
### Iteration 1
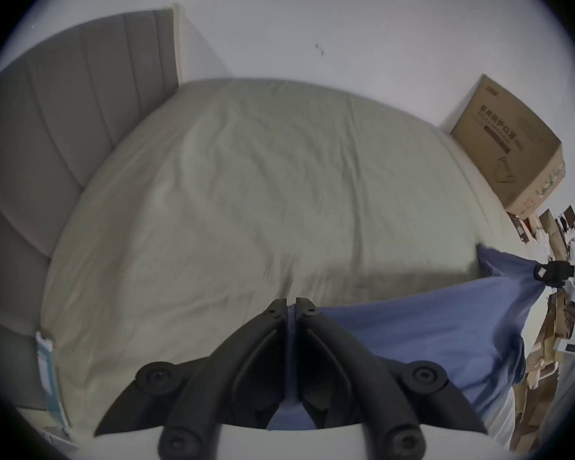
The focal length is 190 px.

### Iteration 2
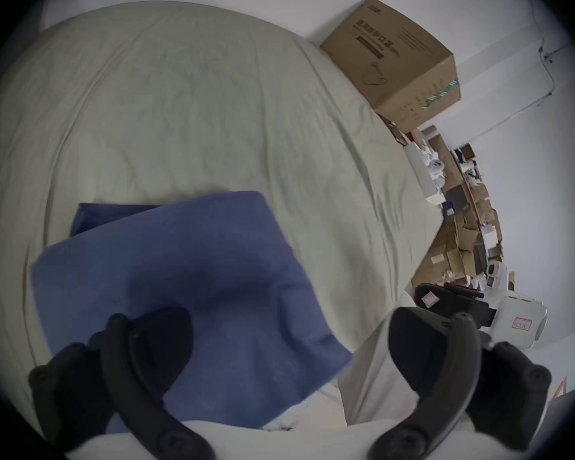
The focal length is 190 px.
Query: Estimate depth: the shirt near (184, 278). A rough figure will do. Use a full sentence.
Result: Looking through the camera, the shirt near (184, 278) is about 120 mm away.
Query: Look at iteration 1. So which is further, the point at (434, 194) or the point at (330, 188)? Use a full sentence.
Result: As for the point at (434, 194) and the point at (330, 188), the farther away is the point at (434, 194).
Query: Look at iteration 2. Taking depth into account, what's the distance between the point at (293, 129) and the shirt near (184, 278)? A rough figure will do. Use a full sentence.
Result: The distance separating the point at (293, 129) and the shirt near (184, 278) is roughly 269 mm.
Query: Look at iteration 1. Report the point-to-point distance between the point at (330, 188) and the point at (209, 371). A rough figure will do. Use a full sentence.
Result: The distance separating the point at (330, 188) and the point at (209, 371) is roughly 299 mm.
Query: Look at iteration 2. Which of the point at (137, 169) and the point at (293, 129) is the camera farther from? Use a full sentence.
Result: Of the point at (137, 169) and the point at (293, 129), the more distant from the viewpoint is the point at (293, 129).
